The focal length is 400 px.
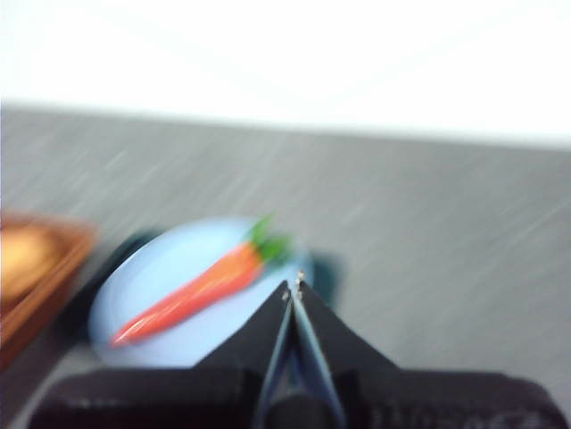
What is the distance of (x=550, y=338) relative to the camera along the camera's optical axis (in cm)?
37.7

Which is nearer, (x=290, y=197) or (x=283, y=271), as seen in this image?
(x=283, y=271)

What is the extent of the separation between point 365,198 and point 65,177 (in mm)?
468

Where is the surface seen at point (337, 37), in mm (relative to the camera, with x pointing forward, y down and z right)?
(683, -296, 76)

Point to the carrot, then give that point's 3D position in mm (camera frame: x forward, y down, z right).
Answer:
[197,290], at (390, 74, -92)

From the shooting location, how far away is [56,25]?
0.775 meters

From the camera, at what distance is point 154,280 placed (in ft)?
1.419

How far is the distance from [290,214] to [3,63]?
2.464 ft

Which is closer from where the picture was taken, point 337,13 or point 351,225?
point 351,225

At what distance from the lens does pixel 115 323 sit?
37.6cm

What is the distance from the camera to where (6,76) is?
2.841ft

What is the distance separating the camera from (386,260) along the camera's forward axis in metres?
0.469

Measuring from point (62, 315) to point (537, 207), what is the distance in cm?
58.9

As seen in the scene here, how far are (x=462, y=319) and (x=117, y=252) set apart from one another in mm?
389

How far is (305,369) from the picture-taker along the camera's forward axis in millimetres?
103

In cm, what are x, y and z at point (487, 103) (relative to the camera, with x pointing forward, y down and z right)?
(69.3, -18.9, 33.4)

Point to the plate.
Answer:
(135,286)

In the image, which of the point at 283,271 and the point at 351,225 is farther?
the point at 351,225

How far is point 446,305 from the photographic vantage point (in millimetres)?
413
